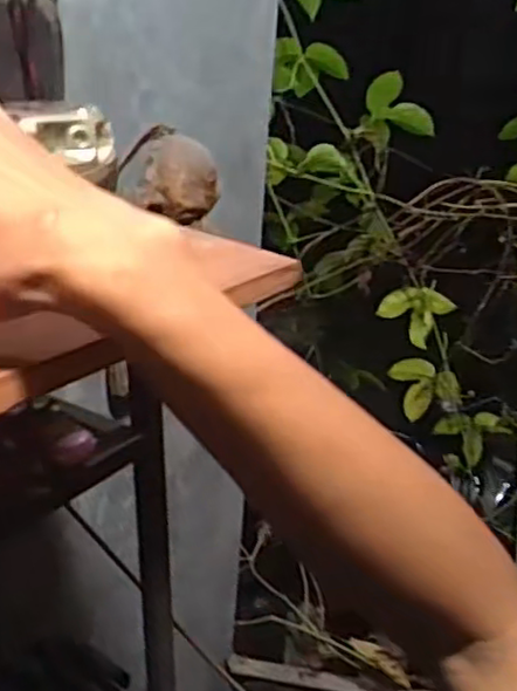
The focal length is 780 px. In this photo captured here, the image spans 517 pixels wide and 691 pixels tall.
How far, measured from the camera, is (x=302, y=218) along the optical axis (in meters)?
1.293

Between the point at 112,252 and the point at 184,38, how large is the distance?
65.8 cm

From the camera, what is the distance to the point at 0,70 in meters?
0.417

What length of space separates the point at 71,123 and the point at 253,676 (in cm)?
117.8

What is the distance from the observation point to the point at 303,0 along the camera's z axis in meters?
1.137

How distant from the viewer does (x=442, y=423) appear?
1408 mm

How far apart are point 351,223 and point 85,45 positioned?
62.9 cm

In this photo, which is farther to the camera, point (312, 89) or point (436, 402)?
point (436, 402)

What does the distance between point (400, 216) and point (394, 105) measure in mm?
163

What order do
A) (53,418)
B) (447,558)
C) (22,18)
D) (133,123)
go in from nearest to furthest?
(447,558) → (22,18) → (53,418) → (133,123)

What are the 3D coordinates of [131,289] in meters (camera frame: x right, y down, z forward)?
(-0.045, -0.019, 0.274)

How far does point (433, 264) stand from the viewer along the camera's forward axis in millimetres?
1278

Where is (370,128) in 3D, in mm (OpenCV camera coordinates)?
(166, -322, 1180)

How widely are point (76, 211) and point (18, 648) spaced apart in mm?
594

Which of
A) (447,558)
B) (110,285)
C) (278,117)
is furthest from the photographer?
(278,117)

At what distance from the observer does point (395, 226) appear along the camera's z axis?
1234 mm

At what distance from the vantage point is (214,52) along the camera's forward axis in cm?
89.9

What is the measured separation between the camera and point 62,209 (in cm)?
27.8

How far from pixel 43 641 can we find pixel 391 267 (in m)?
0.811

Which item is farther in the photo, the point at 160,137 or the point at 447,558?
the point at 160,137

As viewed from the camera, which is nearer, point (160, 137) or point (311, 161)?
point (160, 137)

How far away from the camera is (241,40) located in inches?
36.33

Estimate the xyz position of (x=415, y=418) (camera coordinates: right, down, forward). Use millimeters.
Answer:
(281, 131, 1405)
